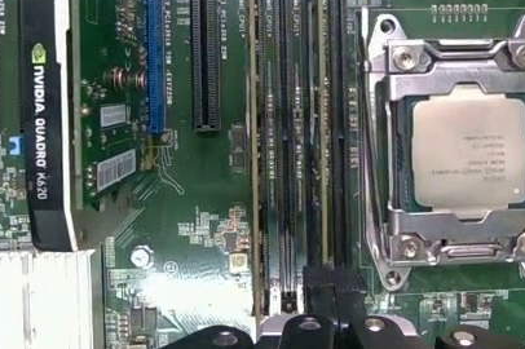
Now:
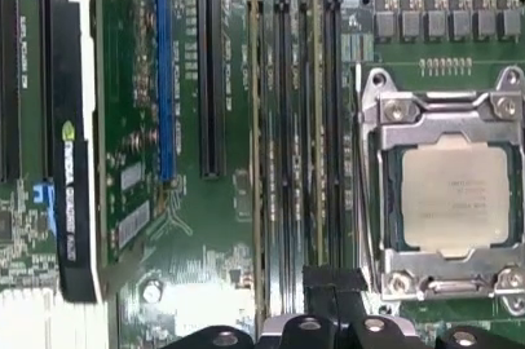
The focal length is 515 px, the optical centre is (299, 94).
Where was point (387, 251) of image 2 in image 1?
[396, 211]
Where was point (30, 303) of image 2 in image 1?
[7, 267]
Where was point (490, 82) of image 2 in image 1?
[508, 29]
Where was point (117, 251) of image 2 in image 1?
[94, 192]
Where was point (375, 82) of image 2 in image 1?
[383, 28]
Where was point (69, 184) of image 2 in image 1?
[39, 113]
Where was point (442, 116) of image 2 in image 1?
[456, 65]
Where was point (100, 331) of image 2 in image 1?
[81, 293]
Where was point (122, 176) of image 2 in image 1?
[101, 111]
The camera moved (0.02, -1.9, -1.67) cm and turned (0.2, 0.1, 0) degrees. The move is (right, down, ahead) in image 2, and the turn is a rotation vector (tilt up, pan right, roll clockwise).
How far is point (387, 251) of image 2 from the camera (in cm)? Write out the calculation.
Same point in image 1: (396, 211)
Lens distortion: small
Corrected for the turn = (396, 211) rotated by (-0.2, -0.1, 0) degrees = (395, 213)
Disparity in y = 213 − 251 = -38 px
Pixels from centre = 213 − 94 = 119 px
Depth = (focal length × move down − pixels from centre × move ahead) / disparity = (515 × (-1.9) − 119 × (-1.67)) / (-38) = (-978.5 − (-198.73)) / (-38) = -779.77 / (-38) = 20.5 cm
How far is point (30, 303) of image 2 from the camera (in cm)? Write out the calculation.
Same point in image 1: (7, 267)
Lens distortion: small
Corrected for the turn = (7, 267) rotated by (-0.2, -0.1, 0) degrees = (5, 269)
Disparity in y = 269 − 303 = -34 px
Pixels from centre = 269 − 94 = 175 px
Depth = (focal length × move down − pixels from centre × move ahead) / disparity = (515 × (-1.9) − 175 × (-1.67)) / (-34) = (-978.5 − (-292.25)) / (-34) = -686.25 / (-34) = 20.2 cm
